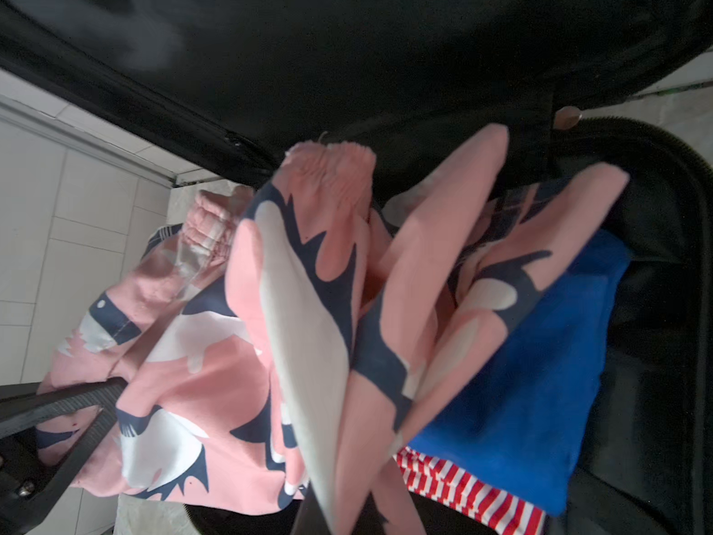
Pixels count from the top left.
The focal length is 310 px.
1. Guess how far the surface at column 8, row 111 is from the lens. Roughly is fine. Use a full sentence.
The z-distance from the camera to the surface at column 8, row 111 is 47 cm.
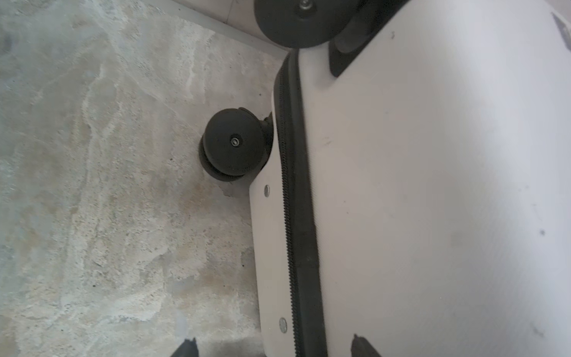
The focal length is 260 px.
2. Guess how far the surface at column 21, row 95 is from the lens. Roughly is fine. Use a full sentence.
The z-distance from the camera to the surface at column 21, row 95 is 21 cm.
